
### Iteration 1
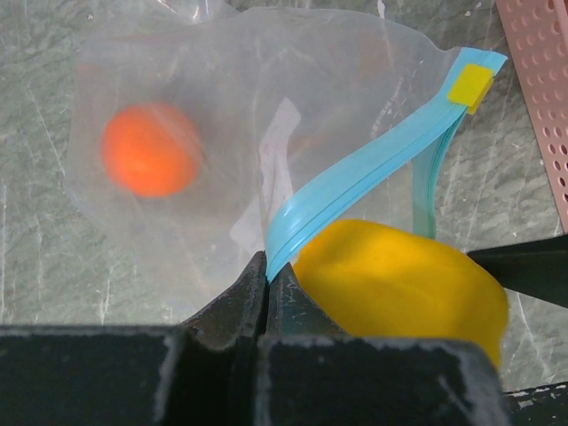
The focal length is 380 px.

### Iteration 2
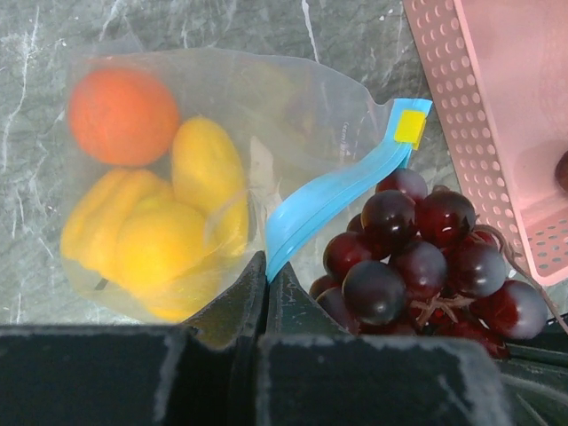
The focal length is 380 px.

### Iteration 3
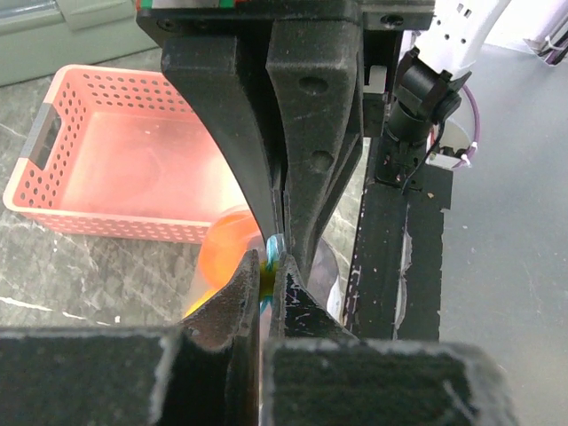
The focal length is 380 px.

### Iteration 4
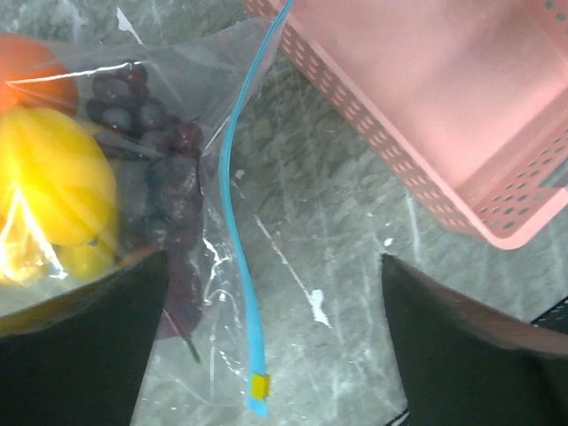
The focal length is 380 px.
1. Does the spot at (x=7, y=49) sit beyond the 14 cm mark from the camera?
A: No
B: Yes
B
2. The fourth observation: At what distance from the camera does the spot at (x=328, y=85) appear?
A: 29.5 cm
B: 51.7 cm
A
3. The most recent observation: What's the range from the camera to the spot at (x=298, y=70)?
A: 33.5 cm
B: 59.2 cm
A
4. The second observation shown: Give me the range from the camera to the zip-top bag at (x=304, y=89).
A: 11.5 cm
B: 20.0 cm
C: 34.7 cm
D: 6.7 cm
C
